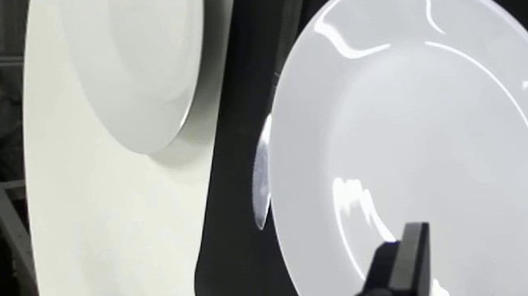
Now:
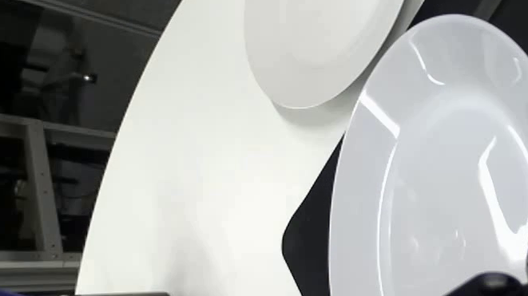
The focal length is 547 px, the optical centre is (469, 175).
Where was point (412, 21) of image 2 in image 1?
[232, 17]
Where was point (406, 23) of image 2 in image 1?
[228, 20]
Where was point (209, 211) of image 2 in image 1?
[127, 272]
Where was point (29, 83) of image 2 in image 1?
out of view
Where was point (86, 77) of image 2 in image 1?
hidden
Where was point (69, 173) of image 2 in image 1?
hidden
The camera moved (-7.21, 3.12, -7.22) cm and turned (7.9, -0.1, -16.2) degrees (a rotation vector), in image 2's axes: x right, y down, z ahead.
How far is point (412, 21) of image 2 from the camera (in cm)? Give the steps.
In image 1: (232, 17)
Lens distortion: small
With the camera's turn undone = (232, 17) rotated by (-7.9, 0.1, 16.2) degrees = (283, 38)
Shift in x = 283 - 412 = -129 px
Pixels from centre = 283 - 469 = -186 px
Depth = (focal length · move right - pixels from centre · move ahead) / shift = (547 · (-7.21) - (-186) · (-7.22)) / (-129) = (-3943.87 - 1342.92) / (-129) = -5286.79 / (-129) = 41.0 cm
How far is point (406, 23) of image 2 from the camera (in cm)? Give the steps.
In image 1: (228, 20)
Lens distortion: small
With the camera's turn undone = (228, 20) rotated by (-7.9, 0.1, 16.2) degrees = (278, 40)
Shift in x = 278 - 406 = -128 px
Pixels from centre = 278 - 469 = -191 px
Depth = (focal length · move right - pixels from centre · move ahead) / shift = (547 · (-7.21) - (-191) · (-7.22)) / (-128) = (-3943.87 - 1379.02) / (-128) = -5322.89 / (-128) = 41.6 cm
